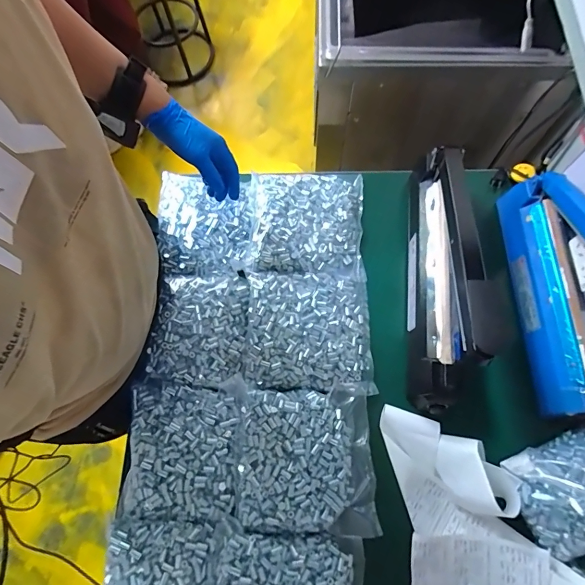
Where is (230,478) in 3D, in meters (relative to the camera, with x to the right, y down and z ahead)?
(-0.095, 0.284, 0.580)

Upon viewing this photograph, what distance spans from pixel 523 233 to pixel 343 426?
44.5 cm

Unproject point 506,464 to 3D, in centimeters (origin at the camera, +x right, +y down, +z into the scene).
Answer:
(30.3, 24.3, 53.6)

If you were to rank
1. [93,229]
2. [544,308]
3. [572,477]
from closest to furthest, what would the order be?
1. [93,229]
2. [572,477]
3. [544,308]

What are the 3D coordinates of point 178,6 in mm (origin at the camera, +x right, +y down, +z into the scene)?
(-524, -1315, 1743)

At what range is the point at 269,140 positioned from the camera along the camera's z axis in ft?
5.403

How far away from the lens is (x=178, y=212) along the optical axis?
703mm

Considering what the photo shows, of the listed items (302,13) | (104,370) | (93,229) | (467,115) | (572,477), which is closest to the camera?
(93,229)

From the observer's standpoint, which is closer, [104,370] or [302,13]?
[104,370]

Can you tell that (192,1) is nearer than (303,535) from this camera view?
No

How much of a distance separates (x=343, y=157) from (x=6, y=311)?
954mm

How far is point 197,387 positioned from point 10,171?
0.445 metres

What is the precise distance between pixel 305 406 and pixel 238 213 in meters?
0.369

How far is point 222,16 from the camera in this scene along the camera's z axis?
1999 millimetres

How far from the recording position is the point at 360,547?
568mm

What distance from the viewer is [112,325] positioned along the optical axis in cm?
37.4

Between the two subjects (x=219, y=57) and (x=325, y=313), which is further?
(x=219, y=57)

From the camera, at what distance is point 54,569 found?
117.4 centimetres

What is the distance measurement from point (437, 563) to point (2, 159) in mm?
668

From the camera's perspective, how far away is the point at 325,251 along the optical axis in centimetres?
68.7

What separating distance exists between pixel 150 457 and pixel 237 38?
2.111 meters

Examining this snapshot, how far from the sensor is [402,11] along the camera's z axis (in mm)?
814

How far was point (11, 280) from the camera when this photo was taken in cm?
23.6
